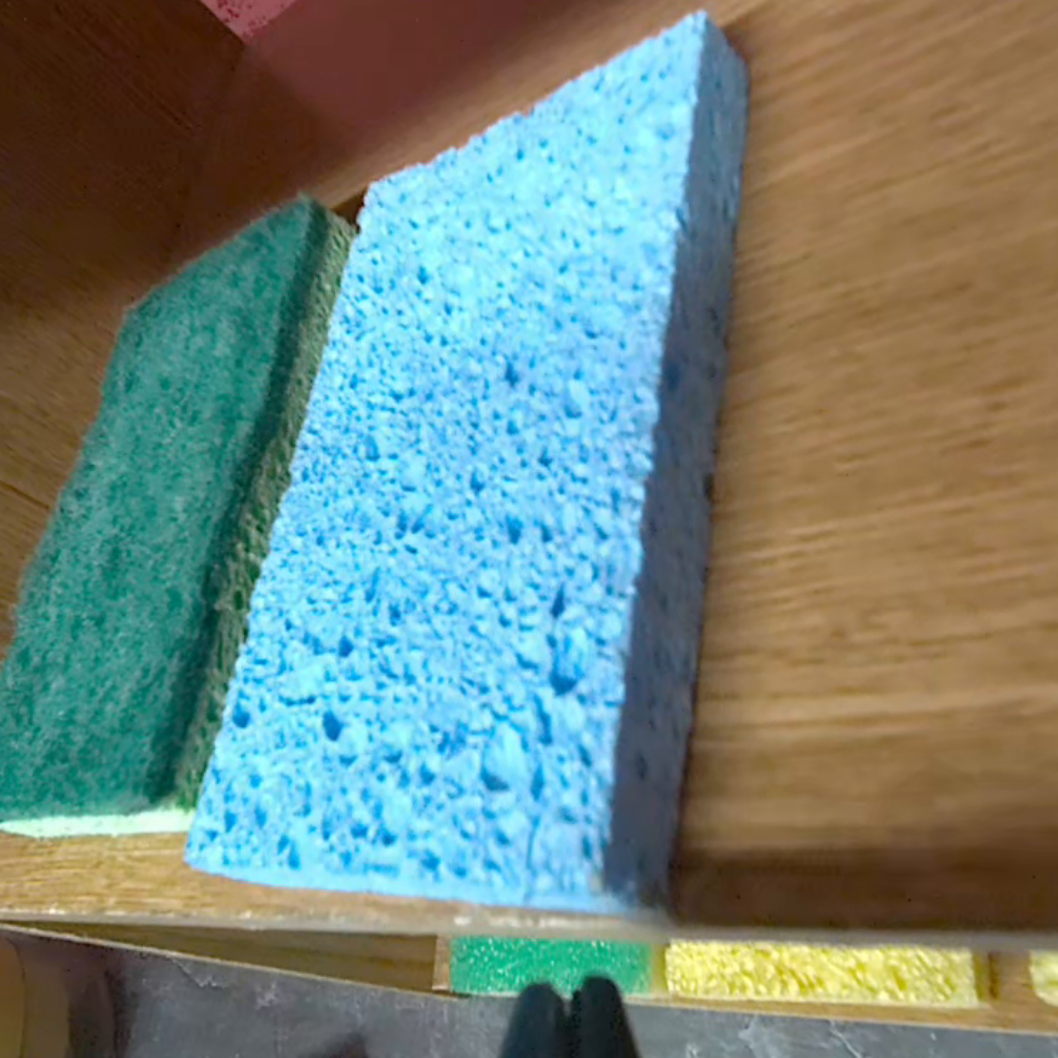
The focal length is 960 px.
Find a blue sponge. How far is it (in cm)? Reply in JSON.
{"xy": [459, 697], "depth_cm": 11.7}
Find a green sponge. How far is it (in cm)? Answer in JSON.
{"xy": [488, 976], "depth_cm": 27.6}
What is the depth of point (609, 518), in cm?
11.4
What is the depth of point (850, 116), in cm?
13.6
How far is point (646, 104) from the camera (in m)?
0.14
